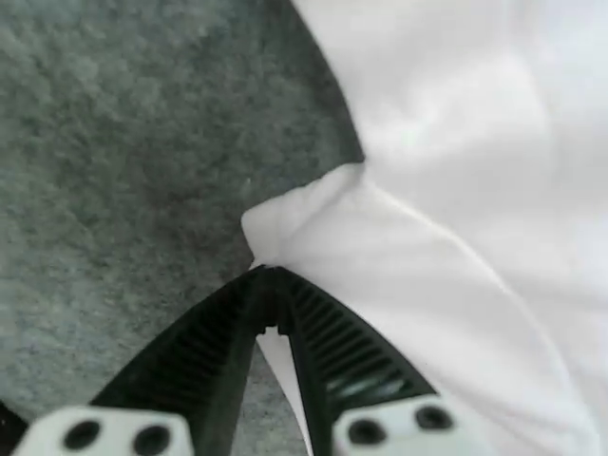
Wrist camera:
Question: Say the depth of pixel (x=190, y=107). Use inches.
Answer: 3.8

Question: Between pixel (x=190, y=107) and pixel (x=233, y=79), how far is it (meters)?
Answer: 0.012

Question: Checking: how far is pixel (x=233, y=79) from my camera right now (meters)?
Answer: 0.093

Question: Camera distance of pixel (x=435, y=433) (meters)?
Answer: 0.073

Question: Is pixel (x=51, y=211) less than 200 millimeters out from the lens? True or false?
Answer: True

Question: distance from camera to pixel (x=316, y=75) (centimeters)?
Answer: 9.1

